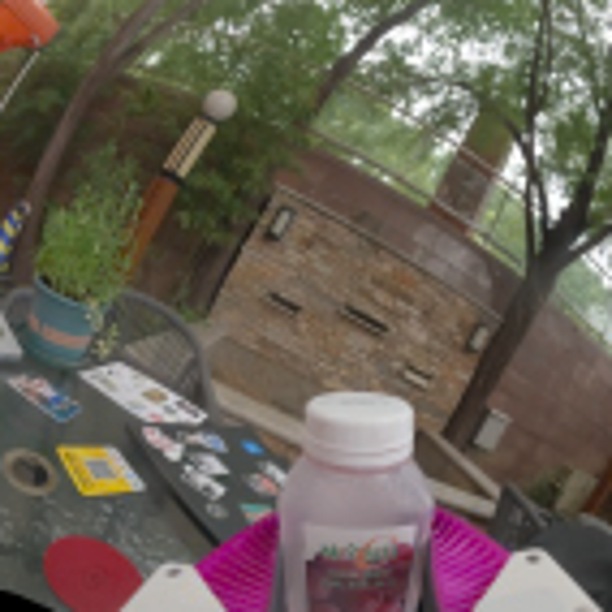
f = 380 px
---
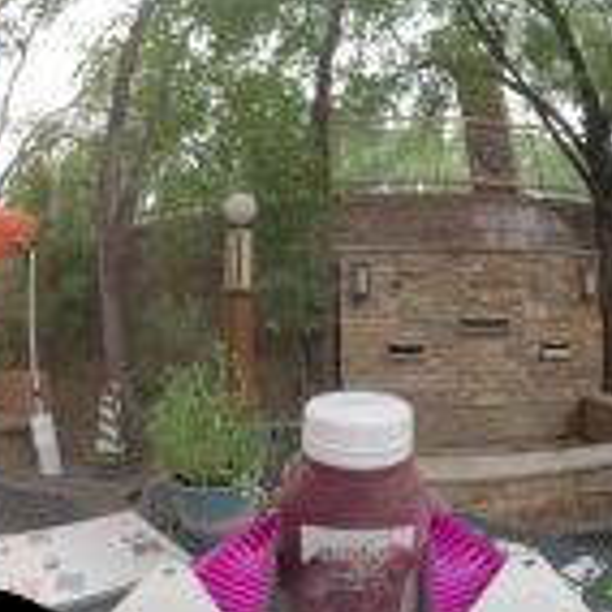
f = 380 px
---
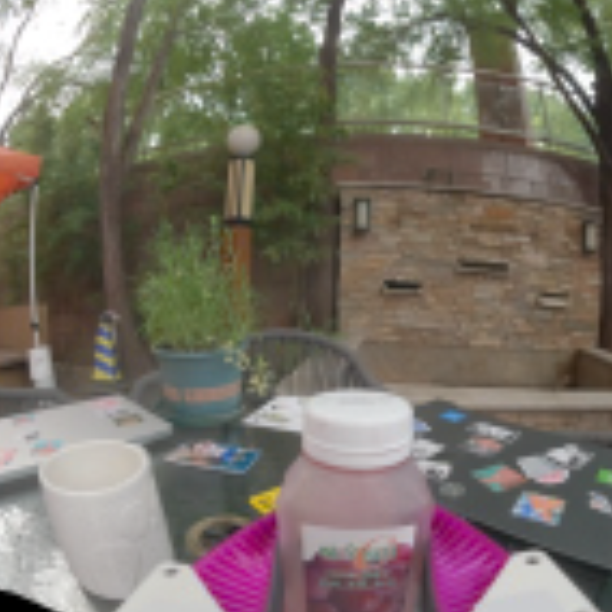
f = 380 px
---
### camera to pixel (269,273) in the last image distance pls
285.8 cm

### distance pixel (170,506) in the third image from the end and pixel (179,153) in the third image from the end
267.5 cm

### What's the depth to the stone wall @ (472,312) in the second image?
288.7 cm

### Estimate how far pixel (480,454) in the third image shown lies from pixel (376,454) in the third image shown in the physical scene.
33.5 cm

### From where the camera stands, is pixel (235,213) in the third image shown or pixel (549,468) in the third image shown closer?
pixel (549,468) in the third image shown

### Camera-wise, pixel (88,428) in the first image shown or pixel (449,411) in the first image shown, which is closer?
pixel (88,428) in the first image shown

